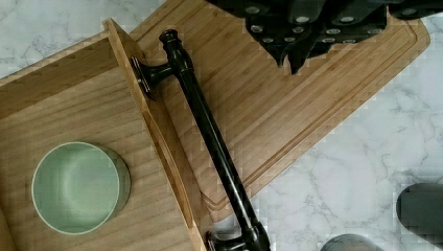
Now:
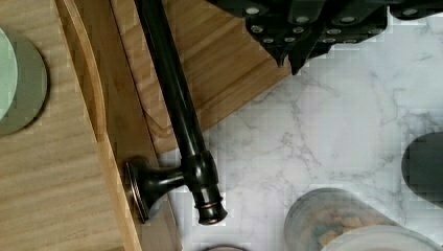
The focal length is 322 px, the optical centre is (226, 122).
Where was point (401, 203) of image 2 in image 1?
[401, 239]
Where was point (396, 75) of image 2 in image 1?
[382, 145]
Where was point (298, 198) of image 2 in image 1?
[323, 245]
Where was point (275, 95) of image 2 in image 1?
[295, 168]
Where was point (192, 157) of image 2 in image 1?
[250, 229]
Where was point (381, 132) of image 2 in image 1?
[378, 187]
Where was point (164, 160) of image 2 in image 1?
[217, 227]
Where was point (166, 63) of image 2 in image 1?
[224, 164]
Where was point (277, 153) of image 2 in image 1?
[303, 211]
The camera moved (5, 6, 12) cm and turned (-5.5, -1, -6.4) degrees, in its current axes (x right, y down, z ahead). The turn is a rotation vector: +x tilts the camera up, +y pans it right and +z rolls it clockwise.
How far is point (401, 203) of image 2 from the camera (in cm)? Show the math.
In image 1: (401, 239)
Lens distortion: small
Without the rotation = (401, 239) rotated by (5.5, 1, 6.4) degrees = (390, 224)
Parallax in y = 224 - 203 = 21 px
Pixels from centre = 224 - 122 = 102 px
Depth = (focal length × move down - pixels from centre × move ahead) / parallax = (322 × 6 - 102 × 12) / 21 = (1932 - 1224) / 21 = 708 / 21 = 33.7 cm
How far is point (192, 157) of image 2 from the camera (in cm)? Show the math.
In image 1: (250, 229)
Lens distortion: small
Without the rotation = (250, 229) rotated by (5.5, 1, 6.4) degrees = (245, 198)
Parallax in x = 245 - 192 = 53 px
Pixels from centre = 245 - 226 = 19 px
Depth = (focal length × move right - pixels from centre × move ahead) / parallax = (322 × 5 - 19 × 12) / 53 = (1610 - 228) / 53 = 1382 / 53 = 26.1 cm
